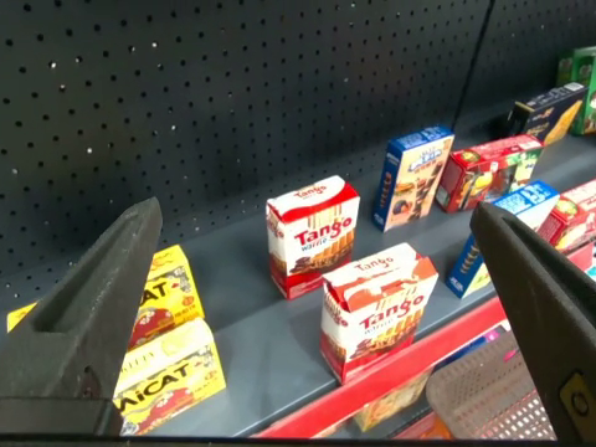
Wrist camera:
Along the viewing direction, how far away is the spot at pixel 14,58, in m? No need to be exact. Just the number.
0.35

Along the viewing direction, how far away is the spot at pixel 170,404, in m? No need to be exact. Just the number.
0.39

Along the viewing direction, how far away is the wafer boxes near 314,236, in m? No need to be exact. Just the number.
0.45

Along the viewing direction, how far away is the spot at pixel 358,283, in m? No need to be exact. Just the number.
0.35

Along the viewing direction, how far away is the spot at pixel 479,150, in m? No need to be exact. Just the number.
0.59

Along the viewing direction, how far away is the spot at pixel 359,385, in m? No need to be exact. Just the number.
0.44

